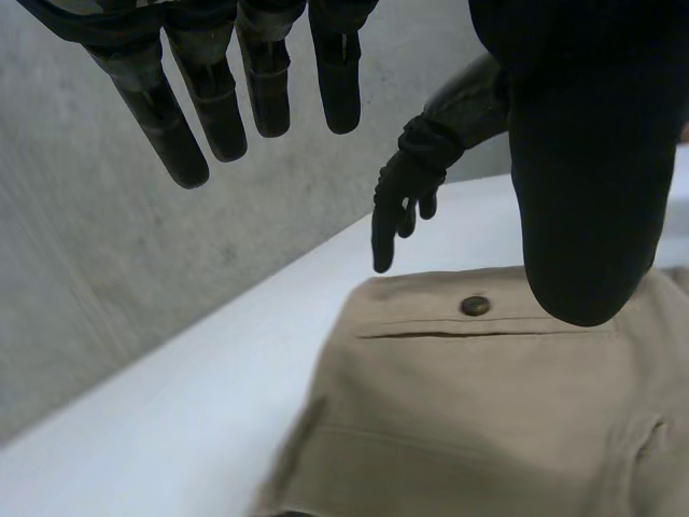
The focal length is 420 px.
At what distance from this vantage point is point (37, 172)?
54.9 centimetres

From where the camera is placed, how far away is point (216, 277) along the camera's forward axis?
27.61 inches

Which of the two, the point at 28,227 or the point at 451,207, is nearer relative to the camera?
the point at 28,227

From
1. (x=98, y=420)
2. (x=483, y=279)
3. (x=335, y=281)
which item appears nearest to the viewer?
(x=483, y=279)

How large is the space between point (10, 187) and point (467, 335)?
0.579 m

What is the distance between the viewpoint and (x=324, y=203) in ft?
2.749

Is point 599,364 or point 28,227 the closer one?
point 599,364

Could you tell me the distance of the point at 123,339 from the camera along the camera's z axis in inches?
24.17

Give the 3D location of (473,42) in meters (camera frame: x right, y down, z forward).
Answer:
(0.348, -0.599, 1.144)

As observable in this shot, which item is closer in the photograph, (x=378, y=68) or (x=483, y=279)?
(x=483, y=279)

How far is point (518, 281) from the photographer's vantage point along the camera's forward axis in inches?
15.00

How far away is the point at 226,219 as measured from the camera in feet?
2.334

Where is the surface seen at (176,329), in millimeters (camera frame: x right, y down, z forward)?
(-265, 105, 660)

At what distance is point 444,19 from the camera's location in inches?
41.87

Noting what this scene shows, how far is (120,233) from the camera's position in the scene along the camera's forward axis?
0.610 m

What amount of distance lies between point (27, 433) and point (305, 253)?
48.9 cm

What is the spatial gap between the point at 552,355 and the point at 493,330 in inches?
2.17

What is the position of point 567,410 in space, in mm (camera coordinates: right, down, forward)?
(126, 84, 238)

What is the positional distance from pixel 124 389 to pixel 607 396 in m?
0.536

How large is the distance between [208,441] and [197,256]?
1.261ft

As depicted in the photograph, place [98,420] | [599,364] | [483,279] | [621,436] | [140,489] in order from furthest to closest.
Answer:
[98,420]
[483,279]
[140,489]
[599,364]
[621,436]

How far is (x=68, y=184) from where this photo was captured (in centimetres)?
57.1

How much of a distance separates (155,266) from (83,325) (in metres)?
0.125
